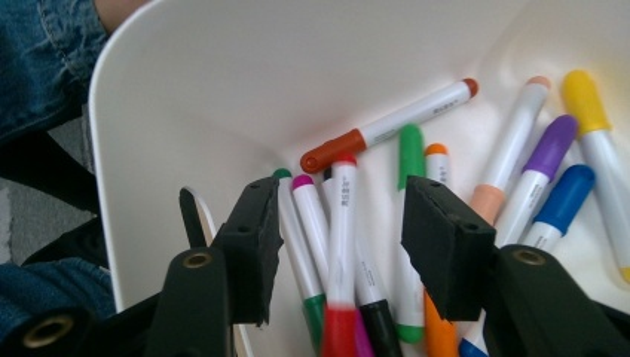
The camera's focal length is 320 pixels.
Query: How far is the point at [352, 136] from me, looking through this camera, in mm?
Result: 220 millimetres
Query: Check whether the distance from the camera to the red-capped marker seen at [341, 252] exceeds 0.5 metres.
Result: Nope
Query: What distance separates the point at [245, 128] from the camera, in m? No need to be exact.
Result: 0.18 metres
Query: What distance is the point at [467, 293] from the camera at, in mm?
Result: 75 millimetres
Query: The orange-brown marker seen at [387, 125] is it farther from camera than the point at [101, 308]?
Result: Nope
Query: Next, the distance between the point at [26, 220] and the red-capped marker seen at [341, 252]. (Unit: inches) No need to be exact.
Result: 50 inches
